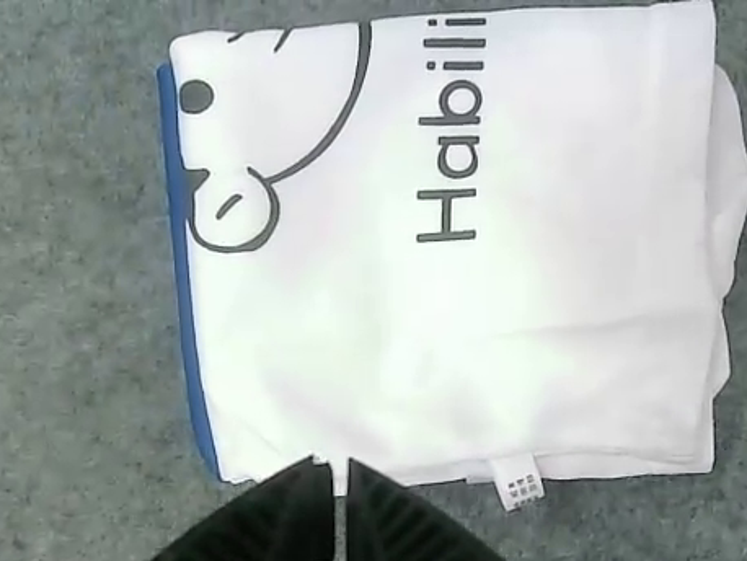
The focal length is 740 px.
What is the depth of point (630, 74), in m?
0.225
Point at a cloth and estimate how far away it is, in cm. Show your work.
Position in the image: (459, 227)
Opposite edges: (179, 282), (738, 240)
Span in the image = sqrt((738 - 179)^2 + (282 - 240)^2) = 561 px
Actual span ≈ 17.7 cm
Distance = focal length * actual span / span in the image = 740 * 17.7 / 561 = 23.3 cm
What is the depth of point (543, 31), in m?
0.223
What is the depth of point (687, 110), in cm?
22.4
